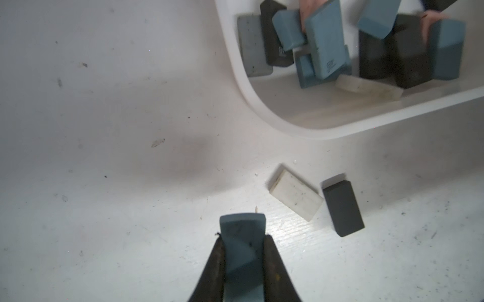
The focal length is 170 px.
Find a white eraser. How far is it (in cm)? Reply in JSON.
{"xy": [291, 192], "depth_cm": 15.1}
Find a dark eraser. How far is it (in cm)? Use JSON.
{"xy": [340, 197], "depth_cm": 15.5}
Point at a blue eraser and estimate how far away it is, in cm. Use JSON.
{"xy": [286, 19], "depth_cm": 12.6}
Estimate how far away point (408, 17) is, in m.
0.150
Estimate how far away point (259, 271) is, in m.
0.081
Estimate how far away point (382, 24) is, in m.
0.135
